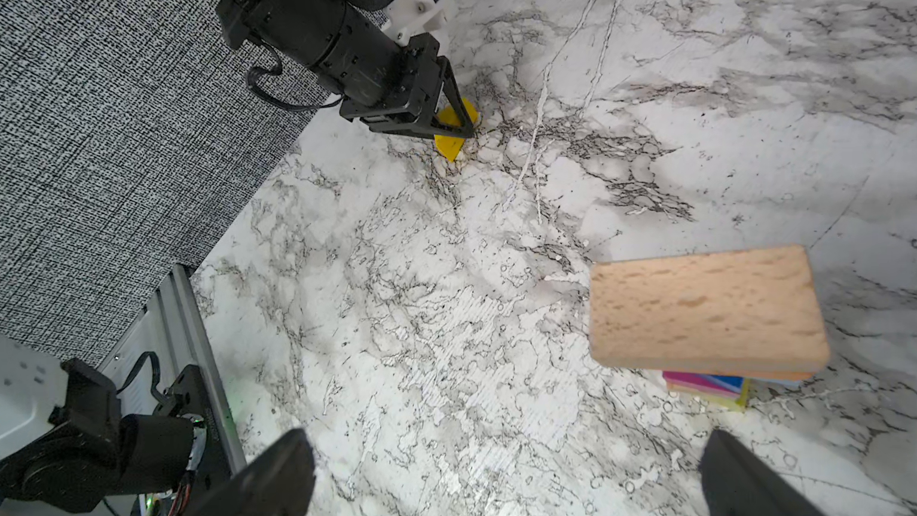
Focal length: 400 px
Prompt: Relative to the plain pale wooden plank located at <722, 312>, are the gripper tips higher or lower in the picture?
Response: lower

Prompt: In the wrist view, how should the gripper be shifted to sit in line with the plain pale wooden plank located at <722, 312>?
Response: right 5.9 cm and up 1.9 cm

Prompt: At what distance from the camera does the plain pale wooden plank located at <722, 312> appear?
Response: 10.9 cm

